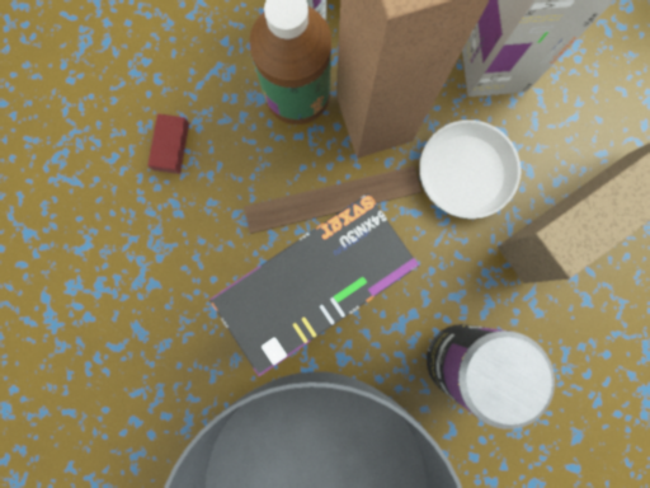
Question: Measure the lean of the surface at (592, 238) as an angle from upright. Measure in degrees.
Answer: 90

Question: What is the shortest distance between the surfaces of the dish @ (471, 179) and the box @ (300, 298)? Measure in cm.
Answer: 8

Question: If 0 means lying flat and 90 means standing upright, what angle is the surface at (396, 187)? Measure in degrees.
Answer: 0

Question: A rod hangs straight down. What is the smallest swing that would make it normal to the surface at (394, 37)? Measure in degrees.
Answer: 90

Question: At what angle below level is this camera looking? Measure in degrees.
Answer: 83

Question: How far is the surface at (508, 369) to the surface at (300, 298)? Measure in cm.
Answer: 17

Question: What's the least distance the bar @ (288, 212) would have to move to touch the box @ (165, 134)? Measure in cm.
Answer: 7

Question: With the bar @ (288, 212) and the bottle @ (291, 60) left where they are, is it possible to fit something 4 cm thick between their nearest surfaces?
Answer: Yes

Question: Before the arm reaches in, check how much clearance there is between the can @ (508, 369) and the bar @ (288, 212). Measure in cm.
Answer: 13

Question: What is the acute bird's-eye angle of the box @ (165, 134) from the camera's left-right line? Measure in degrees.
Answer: 82

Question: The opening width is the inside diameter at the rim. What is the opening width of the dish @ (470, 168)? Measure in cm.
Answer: 9

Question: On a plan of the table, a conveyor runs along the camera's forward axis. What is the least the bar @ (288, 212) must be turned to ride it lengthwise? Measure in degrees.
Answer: 77

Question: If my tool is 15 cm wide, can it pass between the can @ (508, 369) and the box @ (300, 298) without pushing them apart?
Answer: No

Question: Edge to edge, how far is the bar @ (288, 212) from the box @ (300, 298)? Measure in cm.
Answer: 3

